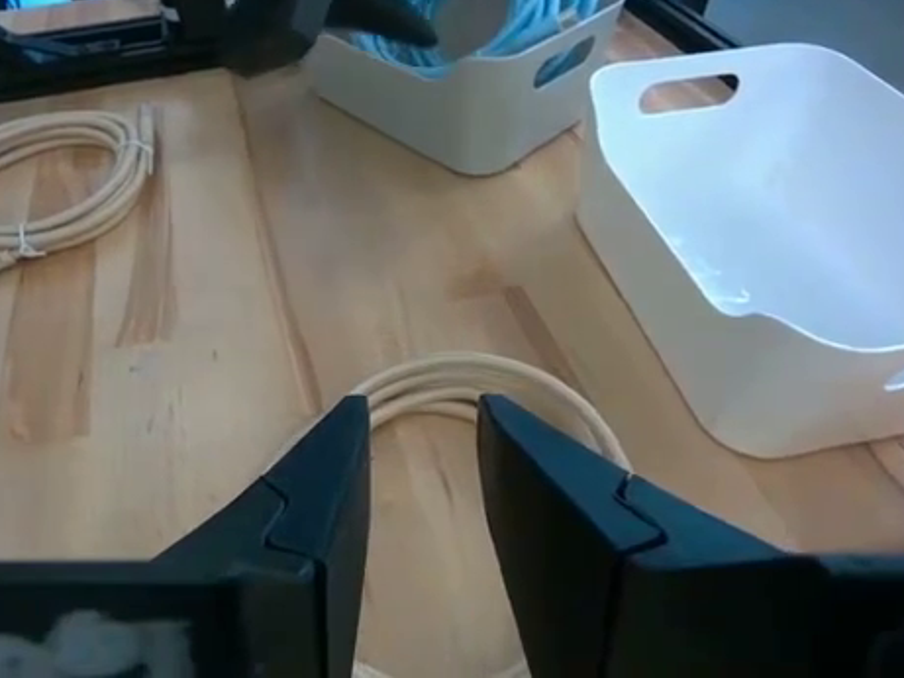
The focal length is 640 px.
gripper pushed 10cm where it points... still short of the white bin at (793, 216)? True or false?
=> true
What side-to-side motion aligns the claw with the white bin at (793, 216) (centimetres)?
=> 22.1 to the right
